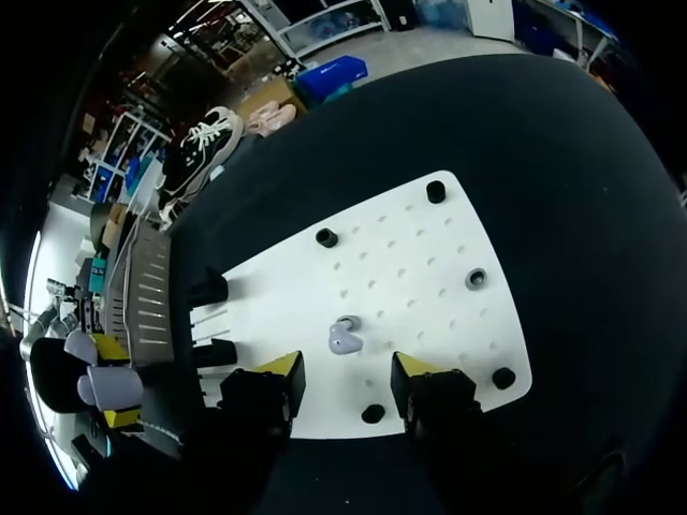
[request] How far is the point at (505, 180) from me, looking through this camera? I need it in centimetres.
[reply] Roughly 12.5 centimetres.
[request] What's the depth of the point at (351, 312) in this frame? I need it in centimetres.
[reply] Roughly 14.4 centimetres.
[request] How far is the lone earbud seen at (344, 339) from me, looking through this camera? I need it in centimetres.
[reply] Roughly 10.9 centimetres.
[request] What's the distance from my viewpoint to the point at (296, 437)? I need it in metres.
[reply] Roughly 0.138 metres.
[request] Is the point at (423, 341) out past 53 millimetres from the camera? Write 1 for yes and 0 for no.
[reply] 1
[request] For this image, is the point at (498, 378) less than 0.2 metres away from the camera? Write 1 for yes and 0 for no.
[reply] 1
